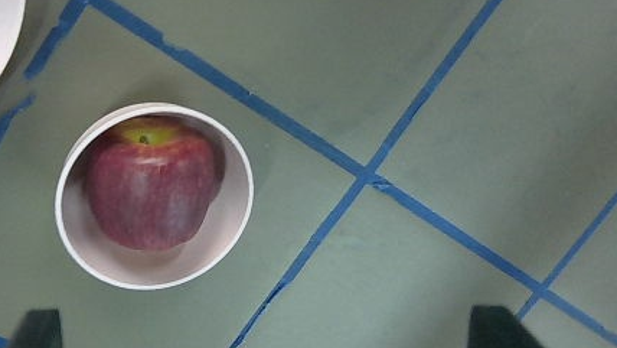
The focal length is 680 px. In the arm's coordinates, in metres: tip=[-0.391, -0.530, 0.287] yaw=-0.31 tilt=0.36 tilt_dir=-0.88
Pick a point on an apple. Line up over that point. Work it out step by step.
Apple: at (152, 165)
Spot straight below the gripper: (100, 57)
Error right in the image ≈ 0.017 m
Error up in the image ≈ -0.049 m
Image right, in the arm's axes = (cos(yaw), sin(yaw)) = (cos(-0.31), sin(-0.31)) = (0.952, -0.305)
Image up, in the arm's axes = (-sin(yaw), cos(yaw)) = (0.305, 0.952)
Move = error right * image right + error up * image up = 0.017 * (0.952, -0.305) + (-0.049) * (0.305, 0.952) = (0.001, -0.052) m
Goal = tip + move = (-0.391, -0.530) + (0.001, -0.052) = (-0.390, -0.582) m
Distance to move = sqrt(0.001^2 + (-0.052)^2) = 0.052 m
Lined up before moving (within 0.02 m)? 0.052 >= 0.02, so no
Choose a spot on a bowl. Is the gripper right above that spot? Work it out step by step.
Bowl: at (130, 269)
Spot straight below the gripper: (100, 57)
Error right in the image ≈ 0.003 m
Error up in the image ≈ -0.127 m
Image right, in the arm's axes = (cos(yaw), sin(yaw)) = (cos(-0.31), sin(-0.31)) = (0.952, -0.305)
Image up, in the arm's axes = (-sin(yaw), cos(yaw)) = (0.305, 0.952)
Move = error right * image right + error up * image up = 0.003 * (0.952, -0.305) + (-0.127) * (0.305, 0.952) = (-0.036, -0.122) m
Goal = tip + move = (-0.391, -0.530) + (-0.036, -0.122) = (-0.427, -0.652) m
Distance to move = sqrt((-0.036)^2 + (-0.122)^2) = 0.127 m
Lined up (within 0.02 m)? 0.127 >= 0.02, so no
